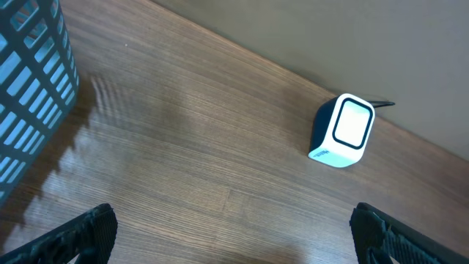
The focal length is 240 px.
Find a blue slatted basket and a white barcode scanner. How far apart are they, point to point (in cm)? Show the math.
Blue slatted basket: at (38, 69), depth ≈ 22.0 cm
White barcode scanner: at (344, 119), depth ≈ 42.7 cm
Gap across the image ≈ 38.4 cm
Depth gap = 42.7 - 22.0 = 20.7 cm
Straight-line distance = sqrt(gap across the image^2 + depth gap^2) = sqrt(38.4^2 + 20.7^2) = 43.6 cm
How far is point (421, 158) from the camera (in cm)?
57.8
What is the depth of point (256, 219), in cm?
40.2
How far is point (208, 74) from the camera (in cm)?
44.9
